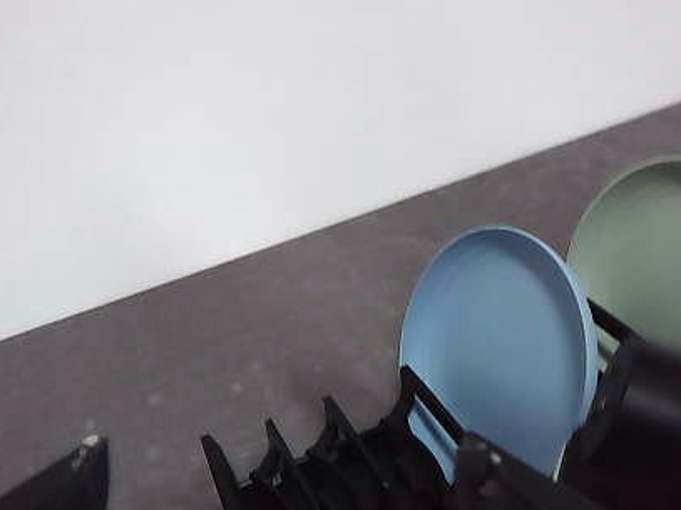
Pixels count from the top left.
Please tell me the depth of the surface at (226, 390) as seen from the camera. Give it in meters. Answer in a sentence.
From where the picture was taken, the surface at (226, 390) is about 0.723 meters away.
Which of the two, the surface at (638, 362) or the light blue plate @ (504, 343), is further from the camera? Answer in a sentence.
Comparing the surface at (638, 362) with the light blue plate @ (504, 343), the object at greater depth is the light blue plate @ (504, 343).
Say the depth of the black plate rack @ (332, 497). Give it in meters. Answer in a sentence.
In camera coordinates, the black plate rack @ (332, 497) has a depth of 0.571 meters.
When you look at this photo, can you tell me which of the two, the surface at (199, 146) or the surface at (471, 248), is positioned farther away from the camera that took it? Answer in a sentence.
Depth comparison of the surface at (199, 146) and the surface at (471, 248): the farther is the surface at (199, 146).
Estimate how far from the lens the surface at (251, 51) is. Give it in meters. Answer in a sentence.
The distance from the camera to the surface at (251, 51) is 0.818 meters.
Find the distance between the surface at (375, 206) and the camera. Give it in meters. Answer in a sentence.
Judging by eye, the surface at (375, 206) is 0.976 meters from the camera.
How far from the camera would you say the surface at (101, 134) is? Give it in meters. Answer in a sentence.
In camera coordinates, the surface at (101, 134) has a depth of 0.794 meters.
